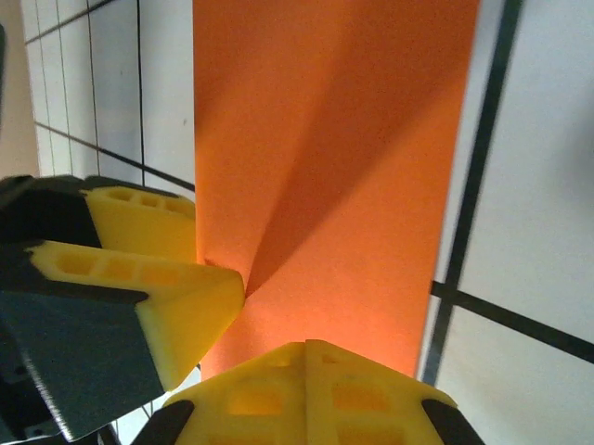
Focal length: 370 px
The paper located at [353, 167] vs pixel [516, 262]: is the first one farther from the camera?
(a) Yes
(b) No
a

Pixel [547, 226] vs pixel [101, 279]: is the first one farther from the camera?
(a) Yes
(b) No
b

Pixel [354, 315] vs pixel [310, 372]: is the first one farther from the camera?
(a) Yes
(b) No
a

